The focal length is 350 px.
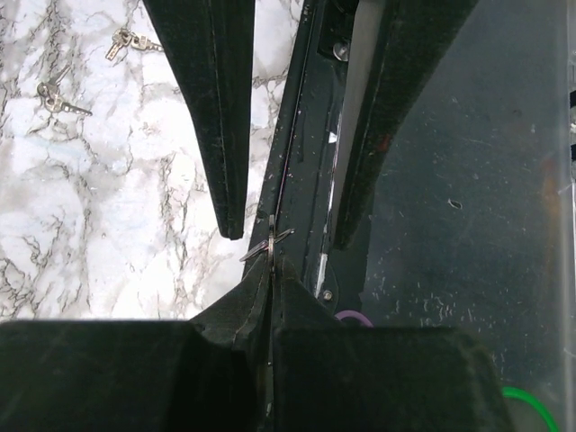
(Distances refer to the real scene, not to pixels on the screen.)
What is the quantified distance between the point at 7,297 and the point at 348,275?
353mm

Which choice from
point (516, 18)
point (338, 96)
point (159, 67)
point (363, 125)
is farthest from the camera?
point (516, 18)

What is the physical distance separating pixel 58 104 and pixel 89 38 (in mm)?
88

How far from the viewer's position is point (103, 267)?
35.3 cm

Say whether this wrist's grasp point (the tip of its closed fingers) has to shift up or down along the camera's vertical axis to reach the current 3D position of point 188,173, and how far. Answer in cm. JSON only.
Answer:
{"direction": "up", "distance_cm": 7.2}

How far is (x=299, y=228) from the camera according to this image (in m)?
0.430

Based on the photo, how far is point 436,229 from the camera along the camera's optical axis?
494mm

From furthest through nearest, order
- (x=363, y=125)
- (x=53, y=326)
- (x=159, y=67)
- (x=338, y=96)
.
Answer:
(x=338, y=96) → (x=159, y=67) → (x=363, y=125) → (x=53, y=326)

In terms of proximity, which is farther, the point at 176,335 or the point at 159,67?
the point at 159,67

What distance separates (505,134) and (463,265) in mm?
245

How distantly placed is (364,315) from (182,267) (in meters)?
0.224

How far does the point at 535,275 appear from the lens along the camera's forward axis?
538 mm

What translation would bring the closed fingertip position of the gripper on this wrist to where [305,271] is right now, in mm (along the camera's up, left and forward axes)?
(-42, -24, 272)

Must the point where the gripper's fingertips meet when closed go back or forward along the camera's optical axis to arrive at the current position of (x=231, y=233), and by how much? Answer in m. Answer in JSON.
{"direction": "back", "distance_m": 0.040}

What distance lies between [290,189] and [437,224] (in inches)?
8.72

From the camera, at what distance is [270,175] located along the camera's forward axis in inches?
16.96

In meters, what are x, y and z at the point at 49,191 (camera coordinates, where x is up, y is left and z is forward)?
(0.029, 0.242, 0.350)

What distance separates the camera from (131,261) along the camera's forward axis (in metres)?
0.362

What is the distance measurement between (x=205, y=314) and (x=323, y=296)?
0.346 metres

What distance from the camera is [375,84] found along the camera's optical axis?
0.232 ft

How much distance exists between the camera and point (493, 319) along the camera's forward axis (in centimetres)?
49.7

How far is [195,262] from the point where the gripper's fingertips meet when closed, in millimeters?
254

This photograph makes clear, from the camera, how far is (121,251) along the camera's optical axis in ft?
1.185

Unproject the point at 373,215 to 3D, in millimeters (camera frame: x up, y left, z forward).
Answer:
(6, -109, 465)

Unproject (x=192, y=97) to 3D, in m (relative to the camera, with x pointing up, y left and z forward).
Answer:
(0.026, 0.021, 0.075)

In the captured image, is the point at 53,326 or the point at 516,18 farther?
the point at 516,18

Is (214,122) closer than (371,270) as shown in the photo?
Yes
